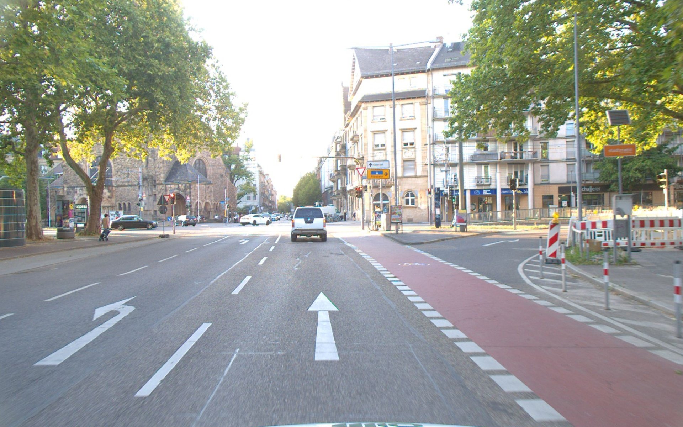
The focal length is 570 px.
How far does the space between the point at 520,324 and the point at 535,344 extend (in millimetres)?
1244

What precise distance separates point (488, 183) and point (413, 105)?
44.5ft

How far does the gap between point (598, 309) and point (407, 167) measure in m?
66.5

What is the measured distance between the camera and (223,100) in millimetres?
41496

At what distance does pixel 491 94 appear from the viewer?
29738 millimetres

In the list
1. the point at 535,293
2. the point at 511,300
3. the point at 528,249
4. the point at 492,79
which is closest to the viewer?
the point at 511,300

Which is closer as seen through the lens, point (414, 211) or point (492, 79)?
point (492, 79)

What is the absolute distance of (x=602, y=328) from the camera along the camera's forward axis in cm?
742

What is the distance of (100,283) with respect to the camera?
12553 millimetres

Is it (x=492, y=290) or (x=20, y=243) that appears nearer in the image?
(x=492, y=290)

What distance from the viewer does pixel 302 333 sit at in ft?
23.8

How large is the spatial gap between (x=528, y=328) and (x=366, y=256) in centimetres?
1103

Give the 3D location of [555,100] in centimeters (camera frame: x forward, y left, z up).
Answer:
(2685, -976, 487)

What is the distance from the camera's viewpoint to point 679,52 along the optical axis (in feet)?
26.7

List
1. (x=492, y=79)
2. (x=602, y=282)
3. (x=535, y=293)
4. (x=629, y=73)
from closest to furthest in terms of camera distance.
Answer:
1. (x=535, y=293)
2. (x=602, y=282)
3. (x=629, y=73)
4. (x=492, y=79)

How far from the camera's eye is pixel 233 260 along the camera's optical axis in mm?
17826

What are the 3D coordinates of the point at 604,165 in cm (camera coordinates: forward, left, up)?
(6467, -2893, 481)

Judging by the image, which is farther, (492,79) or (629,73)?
(492,79)

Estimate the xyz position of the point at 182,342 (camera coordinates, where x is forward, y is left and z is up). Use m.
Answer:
(6.53, 1.87, -1.44)

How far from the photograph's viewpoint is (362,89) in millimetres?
79007

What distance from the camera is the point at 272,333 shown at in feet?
23.3

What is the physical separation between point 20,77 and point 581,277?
24169mm

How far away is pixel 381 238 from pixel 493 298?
19073mm
